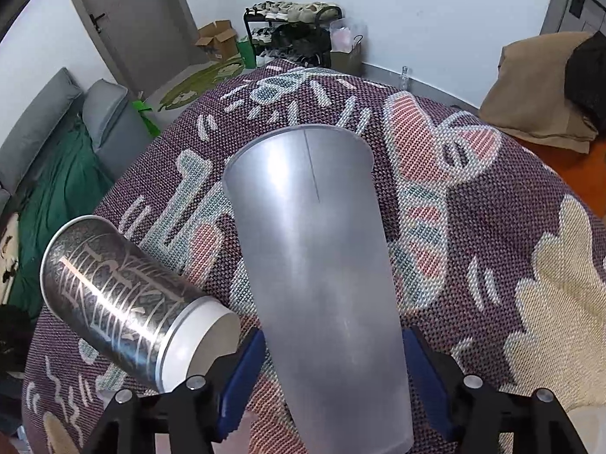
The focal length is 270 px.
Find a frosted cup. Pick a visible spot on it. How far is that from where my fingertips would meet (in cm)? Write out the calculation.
Where the fingertips would meet: pixel (334, 334), depth ≈ 12.9 cm
Frosted cup: pixel (298, 187), depth ≈ 10.4 cm
Ahead = object depth − fingertip depth = 10.4 − 12.9 = -2.5 cm
Right of the fingertips ≈ -1.5 cm
Down from the fingertips ≈ -6.6 cm
Straight-line distance = √(ahead² + right² + down²) = √((-2.5)² + (-1.5)² + (-6.6)²) = 7.2 cm
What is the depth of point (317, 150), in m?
0.109
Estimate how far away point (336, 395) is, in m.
0.095
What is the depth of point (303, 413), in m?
0.100
